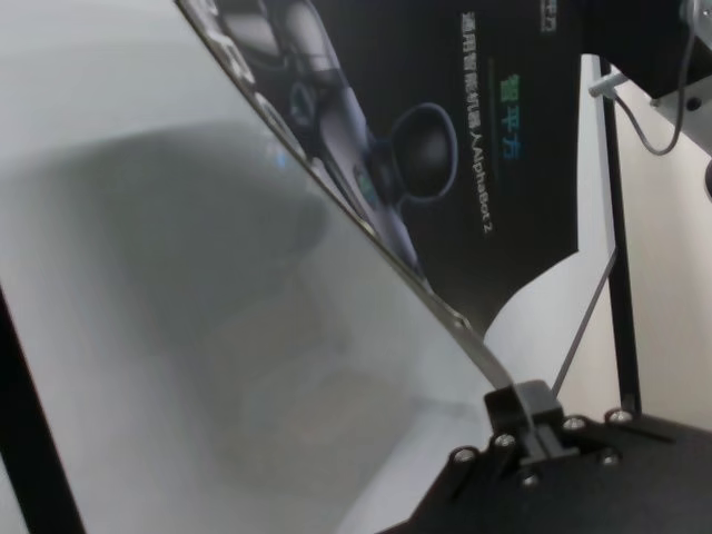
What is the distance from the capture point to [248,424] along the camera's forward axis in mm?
284

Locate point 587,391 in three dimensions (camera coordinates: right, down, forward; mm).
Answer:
(405, 201, 1217)

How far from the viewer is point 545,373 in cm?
81.5

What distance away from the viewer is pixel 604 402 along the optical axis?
134.6 cm

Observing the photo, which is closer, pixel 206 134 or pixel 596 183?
pixel 206 134

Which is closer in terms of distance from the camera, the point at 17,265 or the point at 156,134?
the point at 17,265

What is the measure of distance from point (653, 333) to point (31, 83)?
141.7 cm

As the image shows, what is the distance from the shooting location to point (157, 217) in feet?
0.799

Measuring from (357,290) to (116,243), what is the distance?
163mm

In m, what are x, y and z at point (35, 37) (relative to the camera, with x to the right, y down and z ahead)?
(-0.098, -0.072, 0.201)

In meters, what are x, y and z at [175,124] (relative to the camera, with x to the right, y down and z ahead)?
(-0.070, -0.058, 0.250)

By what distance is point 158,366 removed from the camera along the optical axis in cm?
24.1

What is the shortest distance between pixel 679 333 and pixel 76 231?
1.408 metres

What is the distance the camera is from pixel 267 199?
299 millimetres

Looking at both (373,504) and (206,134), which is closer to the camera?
(206,134)

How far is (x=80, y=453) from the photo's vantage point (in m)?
0.211

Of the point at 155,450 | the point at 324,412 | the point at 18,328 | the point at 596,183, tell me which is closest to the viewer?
the point at 18,328

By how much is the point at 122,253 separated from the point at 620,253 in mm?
1281

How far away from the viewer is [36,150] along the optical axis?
0.202 metres

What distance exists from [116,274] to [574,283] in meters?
0.896

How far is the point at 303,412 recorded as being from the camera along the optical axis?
320mm

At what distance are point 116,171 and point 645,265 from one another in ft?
4.394

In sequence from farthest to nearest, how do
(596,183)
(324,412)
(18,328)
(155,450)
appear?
1. (596,183)
2. (324,412)
3. (155,450)
4. (18,328)
